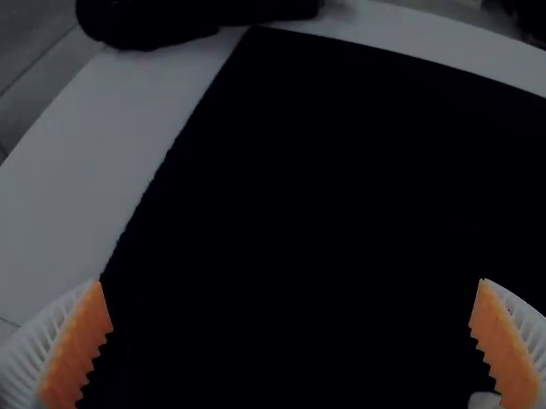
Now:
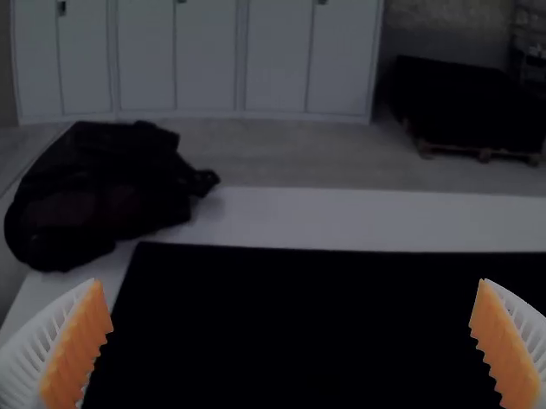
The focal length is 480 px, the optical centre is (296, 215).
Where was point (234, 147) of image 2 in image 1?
out of view
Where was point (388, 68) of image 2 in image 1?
out of view
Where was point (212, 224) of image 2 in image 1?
[343, 25]
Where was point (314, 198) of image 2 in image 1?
[458, 27]
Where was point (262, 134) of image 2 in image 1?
out of view
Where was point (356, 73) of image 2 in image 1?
out of view
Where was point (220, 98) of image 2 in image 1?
out of view
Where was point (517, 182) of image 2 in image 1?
out of view
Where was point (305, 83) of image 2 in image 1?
out of view
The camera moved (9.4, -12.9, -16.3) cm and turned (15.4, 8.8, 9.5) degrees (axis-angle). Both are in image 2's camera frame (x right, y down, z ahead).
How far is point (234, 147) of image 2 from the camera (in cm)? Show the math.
In image 1: out of view, so can't triangulate
Depth ~ 304.5 cm
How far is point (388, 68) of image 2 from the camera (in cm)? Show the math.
In image 1: out of view, so can't triangulate
Depth ~ 369.6 cm
